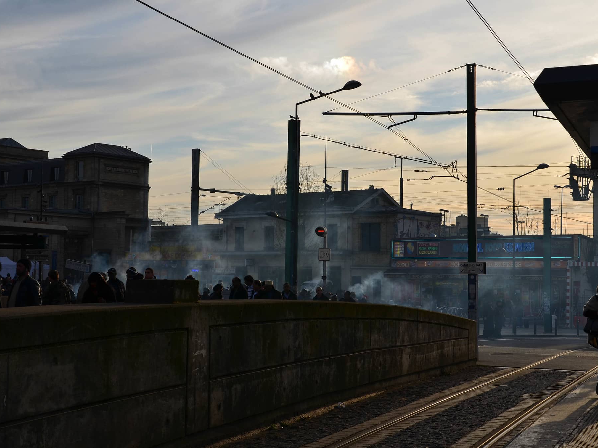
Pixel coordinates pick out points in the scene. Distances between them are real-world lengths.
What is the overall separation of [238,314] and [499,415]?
3691 millimetres

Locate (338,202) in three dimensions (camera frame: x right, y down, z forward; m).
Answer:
(3.15, -1.70, 61.09)

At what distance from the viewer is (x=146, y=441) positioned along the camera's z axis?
642 centimetres

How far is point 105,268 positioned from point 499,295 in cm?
4741

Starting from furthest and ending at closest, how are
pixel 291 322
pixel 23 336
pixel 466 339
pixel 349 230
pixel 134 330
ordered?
pixel 349 230
pixel 466 339
pixel 291 322
pixel 134 330
pixel 23 336

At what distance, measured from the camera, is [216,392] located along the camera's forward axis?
24.1 feet

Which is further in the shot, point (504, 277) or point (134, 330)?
point (504, 277)

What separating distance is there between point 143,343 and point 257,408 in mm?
2056

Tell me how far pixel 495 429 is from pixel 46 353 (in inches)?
196

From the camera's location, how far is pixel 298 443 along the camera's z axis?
749cm

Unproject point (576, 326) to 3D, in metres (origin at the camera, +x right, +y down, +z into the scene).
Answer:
(11.01, 4.05, 30.30)

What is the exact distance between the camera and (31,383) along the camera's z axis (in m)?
5.30

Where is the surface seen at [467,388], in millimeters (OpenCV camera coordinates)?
(2610, 2553, 11893)

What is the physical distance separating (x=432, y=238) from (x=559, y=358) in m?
31.1

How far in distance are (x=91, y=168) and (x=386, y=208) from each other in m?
35.0

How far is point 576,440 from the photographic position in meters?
7.46

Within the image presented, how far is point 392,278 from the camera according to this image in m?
50.7

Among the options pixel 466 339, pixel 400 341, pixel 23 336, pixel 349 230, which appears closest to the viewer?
pixel 23 336

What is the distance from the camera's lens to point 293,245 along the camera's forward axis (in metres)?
20.3

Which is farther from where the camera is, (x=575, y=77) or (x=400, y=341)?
(x=400, y=341)

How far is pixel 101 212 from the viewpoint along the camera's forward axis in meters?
73.1

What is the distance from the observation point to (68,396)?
222 inches

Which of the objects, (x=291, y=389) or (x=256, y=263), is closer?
(x=291, y=389)
